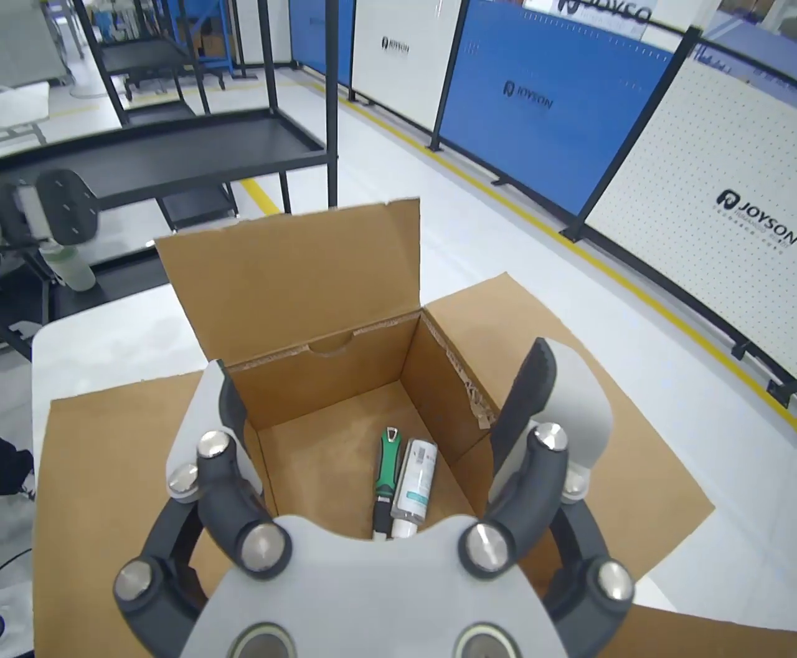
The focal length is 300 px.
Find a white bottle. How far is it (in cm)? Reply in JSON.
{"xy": [411, 501], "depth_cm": 33.4}
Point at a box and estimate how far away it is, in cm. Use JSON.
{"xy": [322, 334], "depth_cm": 31.0}
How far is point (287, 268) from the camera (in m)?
0.269
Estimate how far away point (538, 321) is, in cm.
34.0
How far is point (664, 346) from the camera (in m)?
1.550
